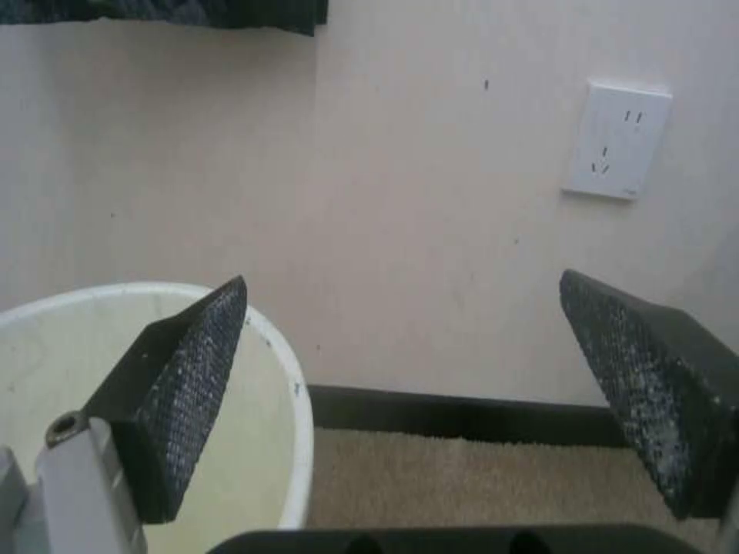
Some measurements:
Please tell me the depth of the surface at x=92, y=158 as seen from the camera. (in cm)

40.7

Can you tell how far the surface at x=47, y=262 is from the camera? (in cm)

45.3

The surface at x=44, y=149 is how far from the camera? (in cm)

40.2

